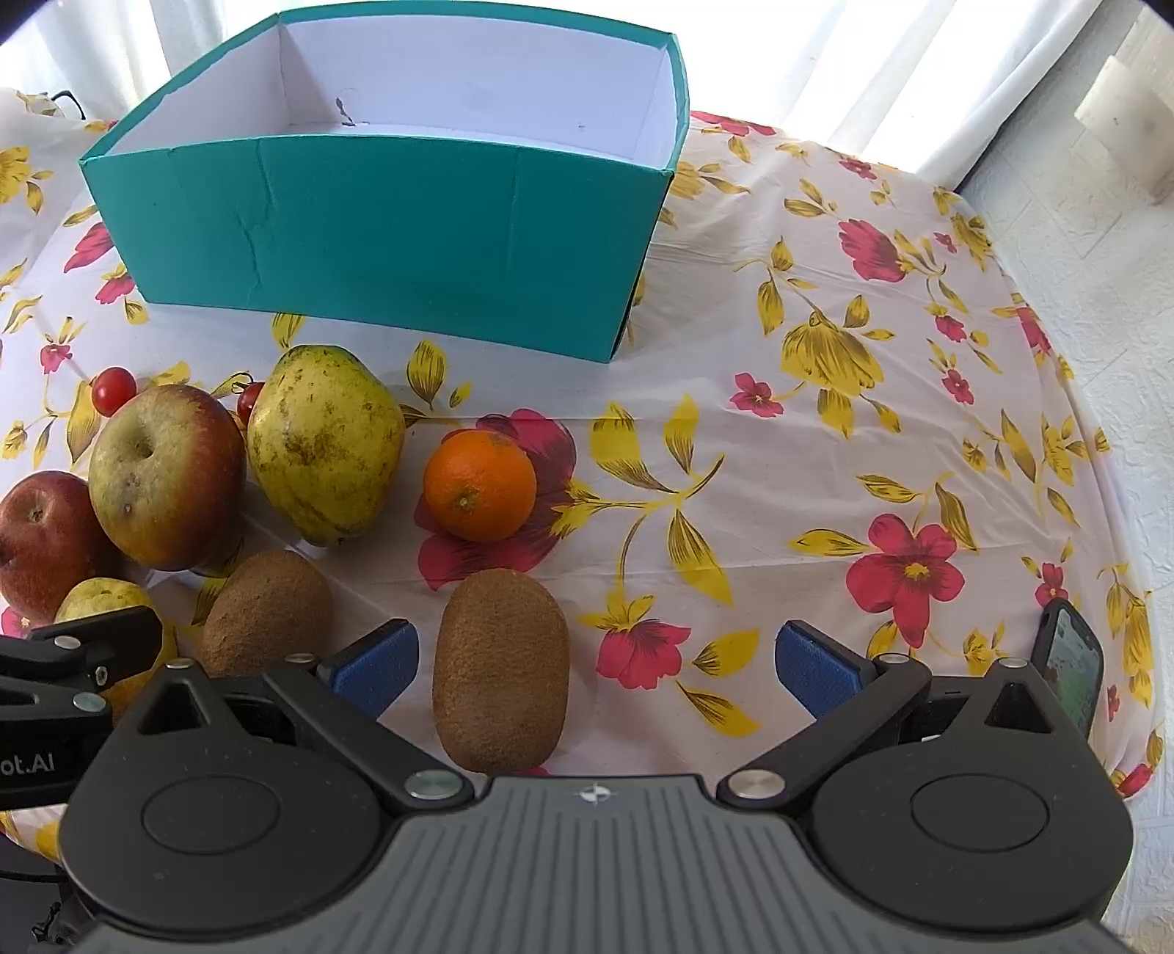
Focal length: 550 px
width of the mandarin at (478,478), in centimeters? 4.0
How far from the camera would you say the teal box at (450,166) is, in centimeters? 16.2
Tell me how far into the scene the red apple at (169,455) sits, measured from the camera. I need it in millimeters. 144
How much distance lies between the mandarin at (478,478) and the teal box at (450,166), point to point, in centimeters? 11.1
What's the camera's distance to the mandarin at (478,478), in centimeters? 18.3
